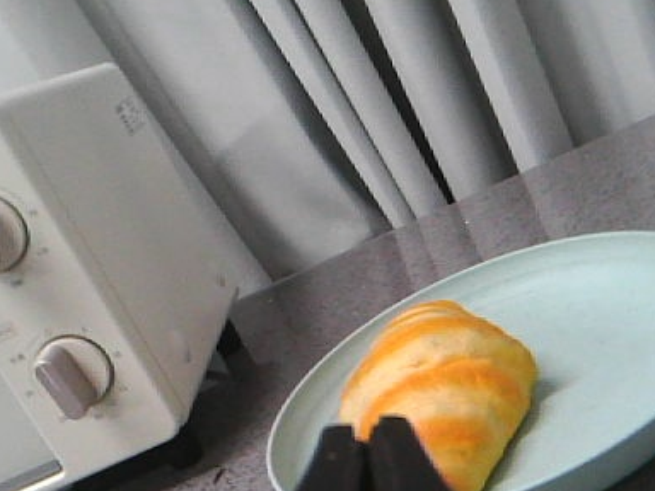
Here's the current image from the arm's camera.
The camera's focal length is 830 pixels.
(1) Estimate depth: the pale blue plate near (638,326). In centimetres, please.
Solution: ~34.3 cm.
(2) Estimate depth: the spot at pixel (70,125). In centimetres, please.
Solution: ~43.9 cm.
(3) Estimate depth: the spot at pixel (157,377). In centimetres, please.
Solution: ~40.8 cm.
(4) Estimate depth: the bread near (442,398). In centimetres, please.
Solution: ~29.8 cm.
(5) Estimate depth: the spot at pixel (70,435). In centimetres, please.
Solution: ~41.2 cm.
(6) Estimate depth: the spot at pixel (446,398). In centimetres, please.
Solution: ~29.7 cm.
